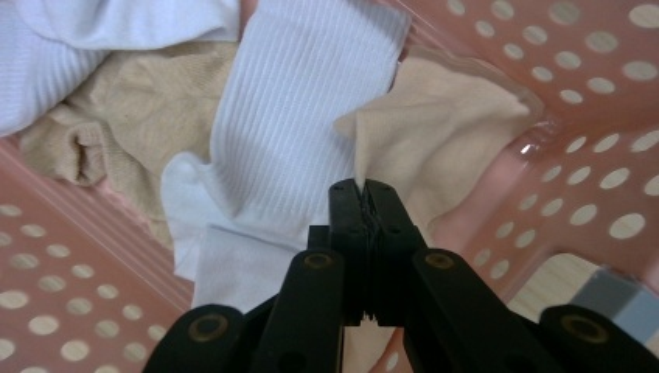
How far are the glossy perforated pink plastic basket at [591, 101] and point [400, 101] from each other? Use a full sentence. The Euclidean distance from the glossy perforated pink plastic basket at [591, 101] to point [400, 101] measures 7.4cm.
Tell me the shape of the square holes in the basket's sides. They're round, not square.
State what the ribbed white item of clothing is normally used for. It is a sock, worn on the foot to keep it warm and comfortable.
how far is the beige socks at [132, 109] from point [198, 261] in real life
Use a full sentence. The straight-line distance between point [198, 261] and the beige socks at [132, 109] is 7.5cm.
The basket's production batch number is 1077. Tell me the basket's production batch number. 1077
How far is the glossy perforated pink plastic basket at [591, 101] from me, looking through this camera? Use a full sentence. Measured from the camera, the glossy perforated pink plastic basket at [591, 101] is 13.1cm away.
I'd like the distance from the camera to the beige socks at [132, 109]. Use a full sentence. The beige socks at [132, 109] sits 15.2cm from the camera.
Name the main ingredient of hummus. Chickpeas
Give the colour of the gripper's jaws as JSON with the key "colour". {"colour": "black"}
